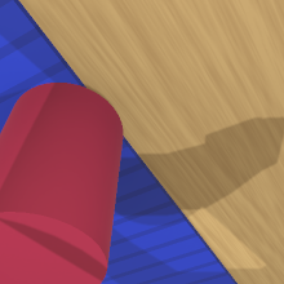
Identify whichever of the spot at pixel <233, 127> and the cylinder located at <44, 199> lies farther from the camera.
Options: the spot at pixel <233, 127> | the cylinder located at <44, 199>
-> the spot at pixel <233, 127>
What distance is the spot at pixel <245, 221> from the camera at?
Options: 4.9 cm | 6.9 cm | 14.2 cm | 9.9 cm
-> 14.2 cm
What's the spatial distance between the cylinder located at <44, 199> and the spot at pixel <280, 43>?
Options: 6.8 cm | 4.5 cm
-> 6.8 cm
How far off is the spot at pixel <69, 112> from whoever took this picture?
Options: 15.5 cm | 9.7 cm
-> 9.7 cm
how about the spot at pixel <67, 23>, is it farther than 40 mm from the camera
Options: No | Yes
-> Yes
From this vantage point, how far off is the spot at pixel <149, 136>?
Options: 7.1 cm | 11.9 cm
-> 11.9 cm
